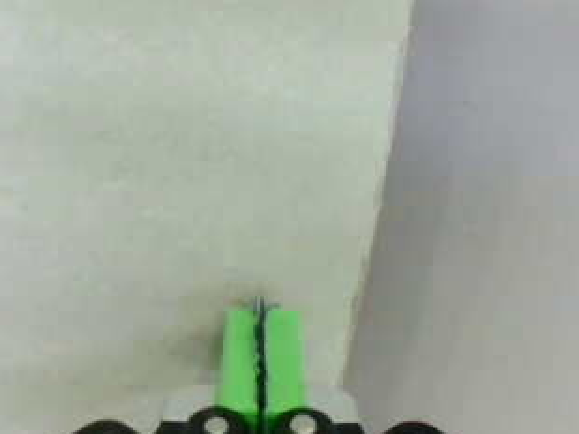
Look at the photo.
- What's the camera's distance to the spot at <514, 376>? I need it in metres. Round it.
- Depth: 0.25 m.
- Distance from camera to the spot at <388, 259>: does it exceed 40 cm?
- No
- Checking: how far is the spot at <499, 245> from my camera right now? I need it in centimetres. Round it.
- It's 24 cm away.
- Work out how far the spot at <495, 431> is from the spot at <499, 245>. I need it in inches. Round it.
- Best guess: 3 in.
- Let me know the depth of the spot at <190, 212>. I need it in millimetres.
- Roughly 123 mm from the viewpoint.
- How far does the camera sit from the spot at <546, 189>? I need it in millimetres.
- The depth is 232 mm.
